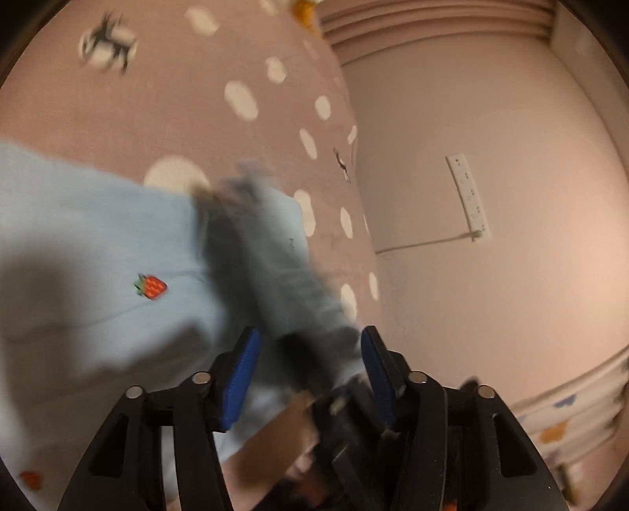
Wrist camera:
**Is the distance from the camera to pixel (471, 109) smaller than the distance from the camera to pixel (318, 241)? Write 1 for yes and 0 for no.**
0

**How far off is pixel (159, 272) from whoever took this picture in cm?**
12.9 centimetres

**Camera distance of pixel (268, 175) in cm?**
27.9 centimetres

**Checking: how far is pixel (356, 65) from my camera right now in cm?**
108.5 centimetres

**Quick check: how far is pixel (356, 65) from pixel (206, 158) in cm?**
151.3 centimetres

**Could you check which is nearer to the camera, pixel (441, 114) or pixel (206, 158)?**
pixel (206, 158)

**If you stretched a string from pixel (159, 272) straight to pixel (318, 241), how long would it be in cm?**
26.1 centimetres

